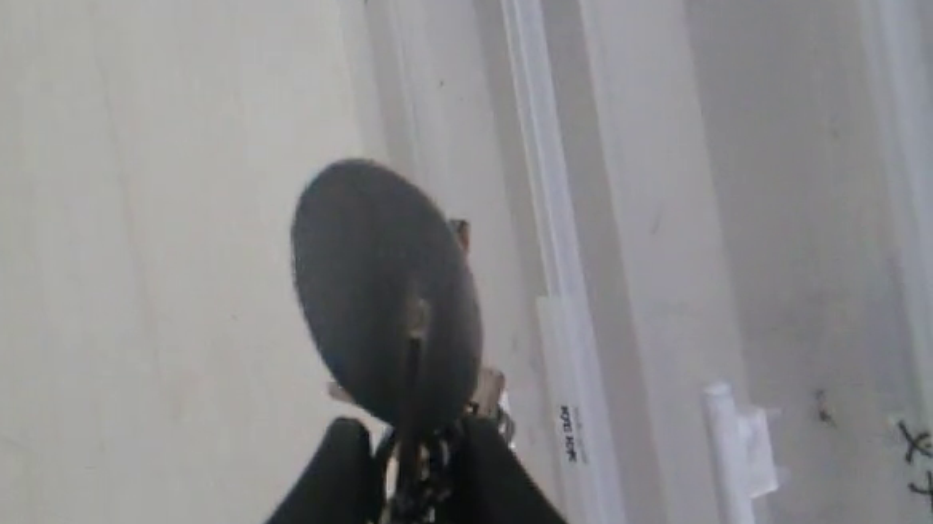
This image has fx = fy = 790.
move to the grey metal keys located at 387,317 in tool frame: left: 0.2 inches, up: 1.1 inches, back: 0.2 inches
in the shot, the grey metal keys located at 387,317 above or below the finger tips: above
